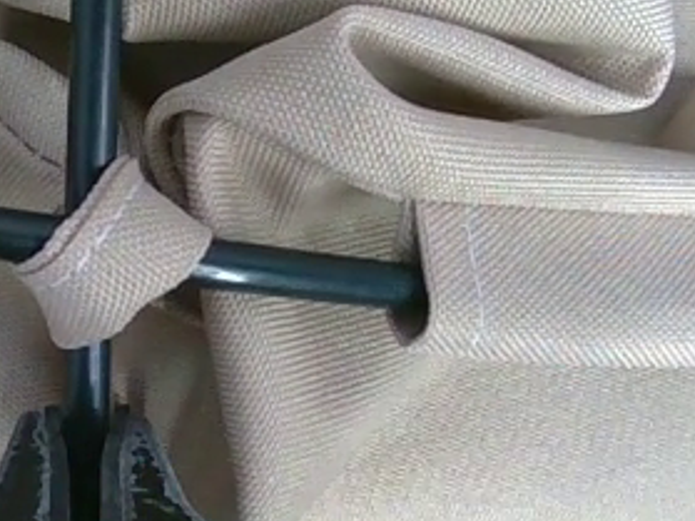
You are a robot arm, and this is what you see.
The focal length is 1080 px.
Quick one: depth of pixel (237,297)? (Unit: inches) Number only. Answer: 5.2
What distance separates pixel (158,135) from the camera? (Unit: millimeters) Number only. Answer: 132
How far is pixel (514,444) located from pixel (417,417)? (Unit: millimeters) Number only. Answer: 15
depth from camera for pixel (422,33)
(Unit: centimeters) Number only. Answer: 13.9
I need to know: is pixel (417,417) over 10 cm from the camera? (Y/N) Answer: Y.
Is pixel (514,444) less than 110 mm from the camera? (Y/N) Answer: N.
